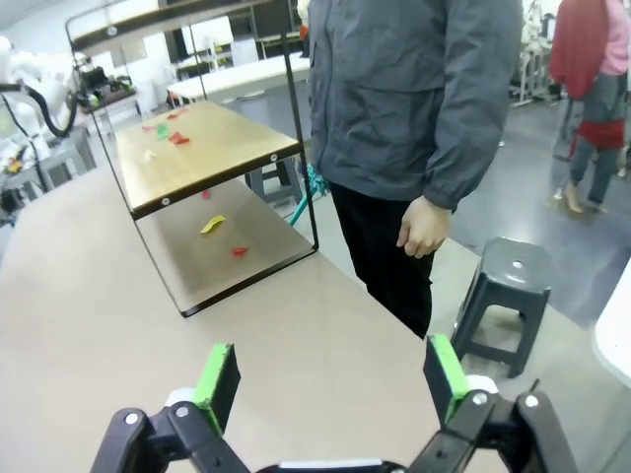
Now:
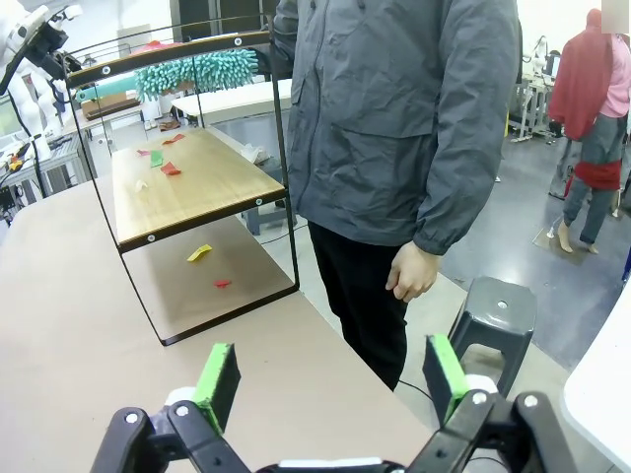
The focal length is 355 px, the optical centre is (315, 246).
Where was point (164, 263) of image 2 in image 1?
[177, 238]
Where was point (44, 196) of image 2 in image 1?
[47, 192]
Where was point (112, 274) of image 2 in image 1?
[127, 252]
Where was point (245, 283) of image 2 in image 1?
[262, 248]
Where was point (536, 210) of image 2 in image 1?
[542, 172]
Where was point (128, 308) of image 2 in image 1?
[144, 285]
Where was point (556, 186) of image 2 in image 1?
[560, 148]
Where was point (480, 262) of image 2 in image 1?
[492, 225]
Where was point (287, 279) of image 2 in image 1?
[305, 240]
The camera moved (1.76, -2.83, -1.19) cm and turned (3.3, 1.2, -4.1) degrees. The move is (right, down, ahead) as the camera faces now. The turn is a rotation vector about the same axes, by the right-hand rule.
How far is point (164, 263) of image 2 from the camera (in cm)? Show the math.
Match in image 1: (177, 238)
Lens distortion: too large to triangulate
Depth ≈ 58.0 cm
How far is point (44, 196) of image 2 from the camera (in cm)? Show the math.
Match in image 1: (47, 192)
Lens distortion: too large to triangulate
Depth ≈ 178.0 cm
